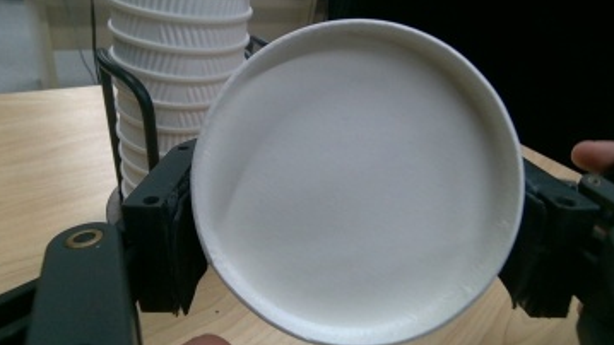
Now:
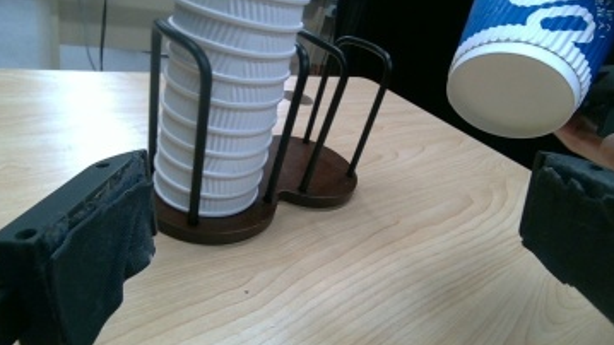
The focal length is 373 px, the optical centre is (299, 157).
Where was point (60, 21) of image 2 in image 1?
[50, 27]
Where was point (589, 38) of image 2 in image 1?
moved
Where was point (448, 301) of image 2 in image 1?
hidden
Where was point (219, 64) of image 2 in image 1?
[162, 92]
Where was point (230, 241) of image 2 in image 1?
hidden
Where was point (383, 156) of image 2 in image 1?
hidden
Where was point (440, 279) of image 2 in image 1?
hidden
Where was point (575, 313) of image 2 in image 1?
hidden
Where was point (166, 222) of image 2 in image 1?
hidden
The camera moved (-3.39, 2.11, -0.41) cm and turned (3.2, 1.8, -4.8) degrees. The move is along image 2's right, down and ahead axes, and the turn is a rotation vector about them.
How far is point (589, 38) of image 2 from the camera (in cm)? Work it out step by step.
Same point in image 1: it moved, so can't triangulate
Depth: about 15.6 cm
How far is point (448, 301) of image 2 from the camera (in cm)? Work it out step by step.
Same point in image 1: hidden, so can't triangulate
Depth: about 26.3 cm
